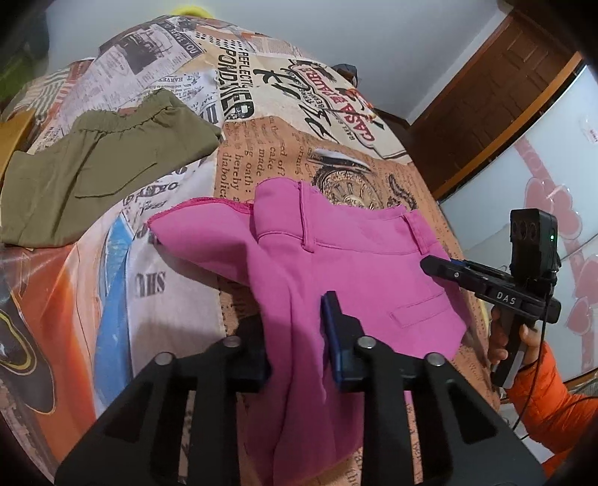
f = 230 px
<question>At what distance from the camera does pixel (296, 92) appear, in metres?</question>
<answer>Maybe 0.375 m.</answer>
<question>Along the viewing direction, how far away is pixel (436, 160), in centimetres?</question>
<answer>177.2 cm from the camera.</answer>
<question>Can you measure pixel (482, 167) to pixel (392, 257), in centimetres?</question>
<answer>Best guess: 133.9 cm.</answer>
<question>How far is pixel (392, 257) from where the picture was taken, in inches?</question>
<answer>Maybe 7.5 in.</answer>
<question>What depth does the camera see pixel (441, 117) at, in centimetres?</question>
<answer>I'd estimate 161.4 cm.</answer>
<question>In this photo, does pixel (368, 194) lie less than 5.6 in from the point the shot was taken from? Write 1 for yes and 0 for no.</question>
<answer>0</answer>
